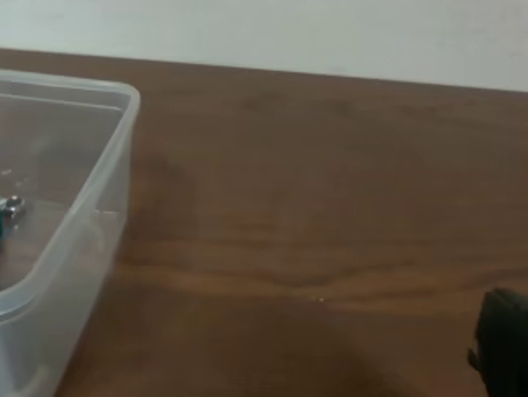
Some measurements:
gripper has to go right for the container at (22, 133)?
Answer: No.
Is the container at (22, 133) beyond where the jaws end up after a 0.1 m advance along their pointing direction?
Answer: Yes.
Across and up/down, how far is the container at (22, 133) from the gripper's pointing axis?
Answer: Left 0.131 m, then down 0.073 m.
